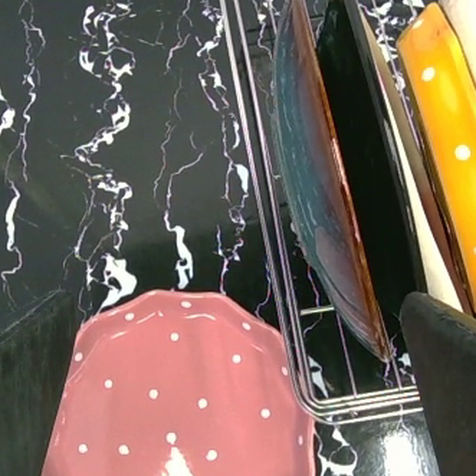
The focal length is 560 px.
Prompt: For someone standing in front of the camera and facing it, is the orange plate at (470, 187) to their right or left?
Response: left

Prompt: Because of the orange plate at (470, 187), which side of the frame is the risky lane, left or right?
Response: right

